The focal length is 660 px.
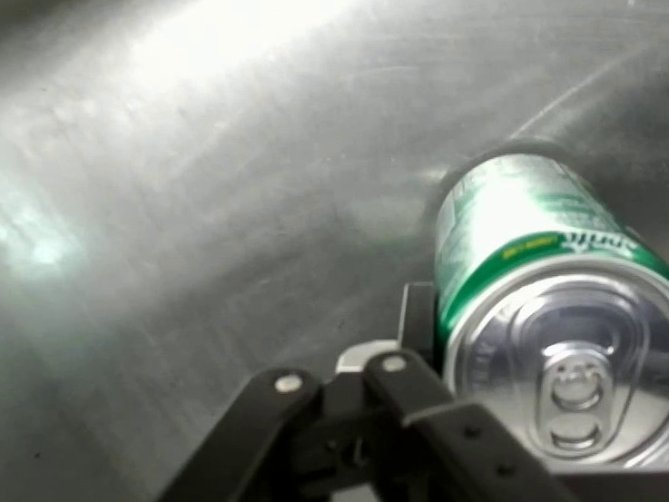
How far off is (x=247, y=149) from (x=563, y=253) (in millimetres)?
133

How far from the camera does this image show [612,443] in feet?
0.448

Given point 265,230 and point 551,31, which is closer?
point 551,31

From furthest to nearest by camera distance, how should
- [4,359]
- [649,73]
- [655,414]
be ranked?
[4,359], [649,73], [655,414]

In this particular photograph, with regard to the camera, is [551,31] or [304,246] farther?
[304,246]

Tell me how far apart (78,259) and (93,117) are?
0.050 m

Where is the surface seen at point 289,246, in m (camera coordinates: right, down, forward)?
(-0.016, -0.002, 0.241)

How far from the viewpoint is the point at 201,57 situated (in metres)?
0.224

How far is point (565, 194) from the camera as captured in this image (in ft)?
0.530

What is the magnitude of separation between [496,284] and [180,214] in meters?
0.143

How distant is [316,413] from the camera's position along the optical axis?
0.379 feet

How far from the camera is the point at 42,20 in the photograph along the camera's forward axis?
225mm

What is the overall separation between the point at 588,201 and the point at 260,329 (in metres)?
0.136

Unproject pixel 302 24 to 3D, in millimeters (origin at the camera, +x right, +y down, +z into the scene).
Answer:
(-10, -73, 216)

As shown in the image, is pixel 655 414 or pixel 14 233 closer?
pixel 655 414

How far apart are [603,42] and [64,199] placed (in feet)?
0.619

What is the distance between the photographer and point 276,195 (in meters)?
0.236

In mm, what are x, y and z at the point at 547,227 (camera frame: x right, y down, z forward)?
(45, -5, 136)

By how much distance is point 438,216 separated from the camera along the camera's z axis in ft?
0.739

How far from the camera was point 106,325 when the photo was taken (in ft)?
0.837

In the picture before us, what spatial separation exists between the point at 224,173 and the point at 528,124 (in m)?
0.105

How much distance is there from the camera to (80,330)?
253 mm

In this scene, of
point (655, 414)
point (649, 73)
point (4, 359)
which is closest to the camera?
point (655, 414)
